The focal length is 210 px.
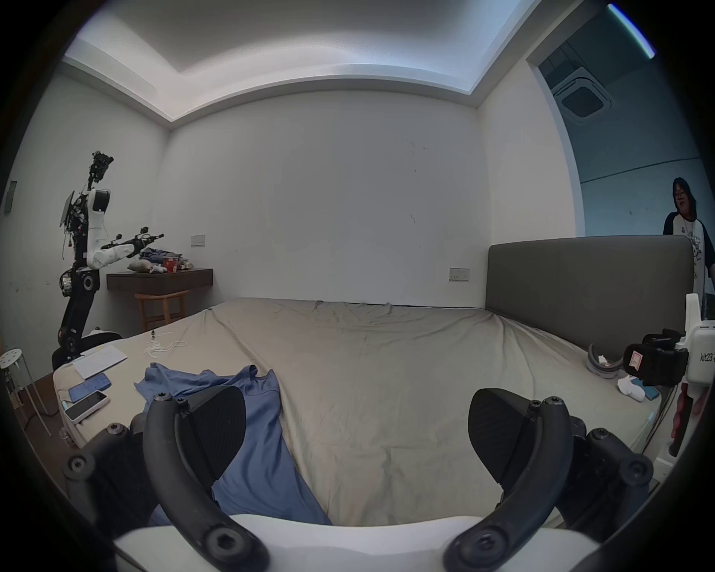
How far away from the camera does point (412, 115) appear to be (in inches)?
52.81

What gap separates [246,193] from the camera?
1.438 meters

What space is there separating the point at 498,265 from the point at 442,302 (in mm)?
506

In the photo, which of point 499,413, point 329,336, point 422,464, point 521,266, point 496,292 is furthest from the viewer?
point 496,292

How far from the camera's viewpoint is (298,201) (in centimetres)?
145.0

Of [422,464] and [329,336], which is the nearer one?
[422,464]

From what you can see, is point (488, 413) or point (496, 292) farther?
point (496, 292)

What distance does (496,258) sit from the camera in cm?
133.2

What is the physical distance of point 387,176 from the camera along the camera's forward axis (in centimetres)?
142.1

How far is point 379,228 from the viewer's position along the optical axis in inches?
57.84

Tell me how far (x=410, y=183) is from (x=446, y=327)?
106.1 cm

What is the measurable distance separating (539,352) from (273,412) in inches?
36.78

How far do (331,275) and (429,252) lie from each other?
2.425ft

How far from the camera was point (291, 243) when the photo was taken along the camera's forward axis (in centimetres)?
148.8

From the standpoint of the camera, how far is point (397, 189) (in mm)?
1432

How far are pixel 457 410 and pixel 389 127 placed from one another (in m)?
1.826

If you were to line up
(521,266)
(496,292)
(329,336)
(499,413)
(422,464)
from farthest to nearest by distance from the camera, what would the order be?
(496,292)
(521,266)
(329,336)
(422,464)
(499,413)

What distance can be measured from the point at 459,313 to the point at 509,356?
2.215 feet

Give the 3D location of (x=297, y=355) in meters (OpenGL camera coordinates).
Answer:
(-0.201, -0.227, -0.663)

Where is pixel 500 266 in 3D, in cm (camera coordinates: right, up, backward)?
(100.8, 14.4, -127.7)

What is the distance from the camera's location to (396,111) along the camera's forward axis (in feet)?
4.402

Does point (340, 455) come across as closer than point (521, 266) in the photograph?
Yes

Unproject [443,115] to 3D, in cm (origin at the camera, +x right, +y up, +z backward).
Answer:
(73.4, 146.8, -132.5)
